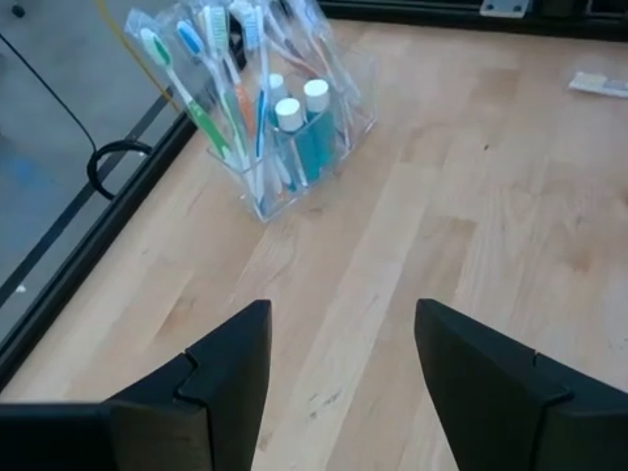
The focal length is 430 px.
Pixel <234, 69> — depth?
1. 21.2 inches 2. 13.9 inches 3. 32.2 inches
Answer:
2
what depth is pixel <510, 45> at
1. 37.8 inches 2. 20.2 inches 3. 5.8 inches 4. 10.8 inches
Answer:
2
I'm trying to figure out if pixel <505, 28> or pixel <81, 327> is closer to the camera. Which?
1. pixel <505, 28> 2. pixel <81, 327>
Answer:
2
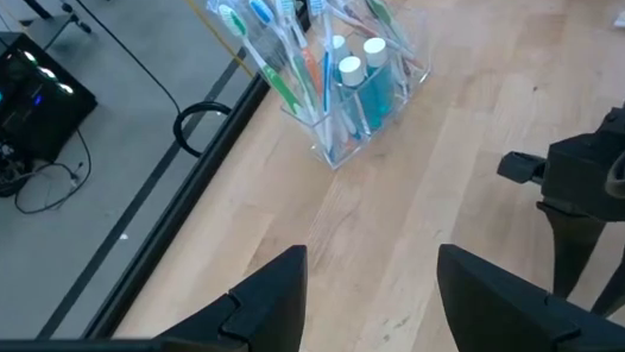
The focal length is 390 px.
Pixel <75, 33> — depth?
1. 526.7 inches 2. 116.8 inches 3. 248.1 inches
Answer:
2
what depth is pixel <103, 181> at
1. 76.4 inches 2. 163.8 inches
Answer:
1
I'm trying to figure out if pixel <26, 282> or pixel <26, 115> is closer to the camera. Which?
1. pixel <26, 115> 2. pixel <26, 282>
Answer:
2
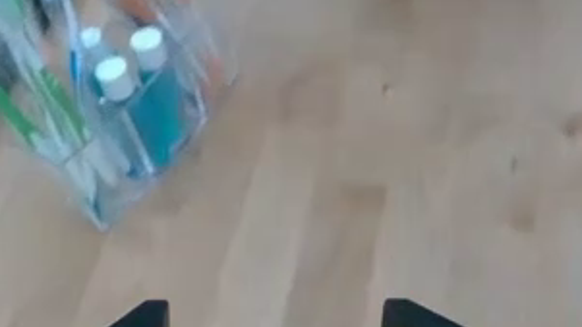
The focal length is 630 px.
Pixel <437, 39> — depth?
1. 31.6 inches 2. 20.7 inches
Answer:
2
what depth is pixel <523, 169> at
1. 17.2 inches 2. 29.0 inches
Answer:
1
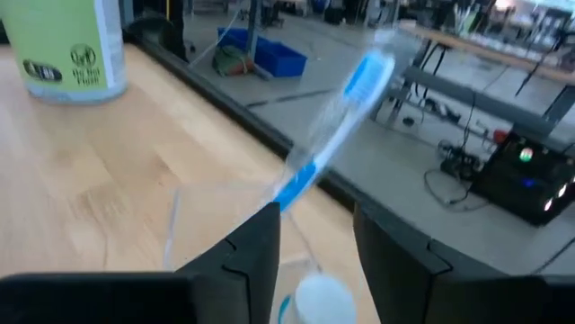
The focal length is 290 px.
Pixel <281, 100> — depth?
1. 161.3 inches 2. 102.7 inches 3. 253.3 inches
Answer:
2
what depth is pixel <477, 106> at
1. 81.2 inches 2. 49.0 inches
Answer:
1
